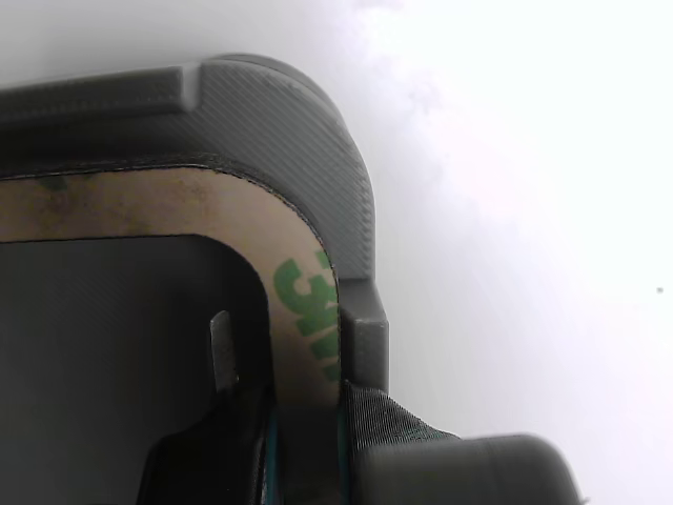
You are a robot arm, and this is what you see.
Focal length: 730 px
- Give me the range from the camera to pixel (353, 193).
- 138 mm.
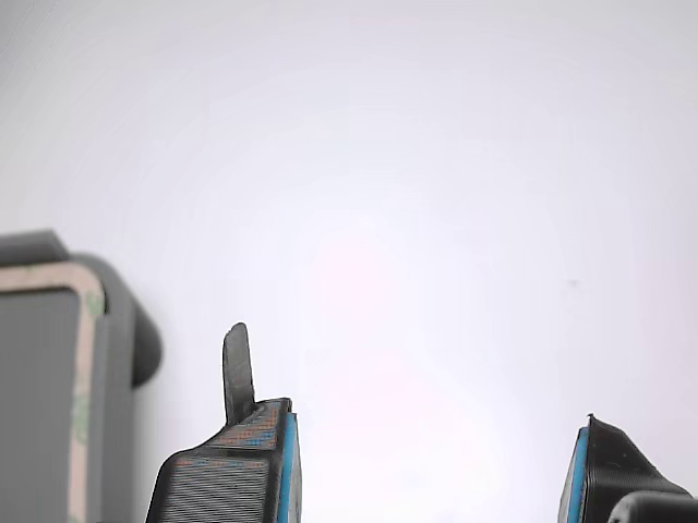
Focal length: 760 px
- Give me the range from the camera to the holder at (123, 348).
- 288 mm.
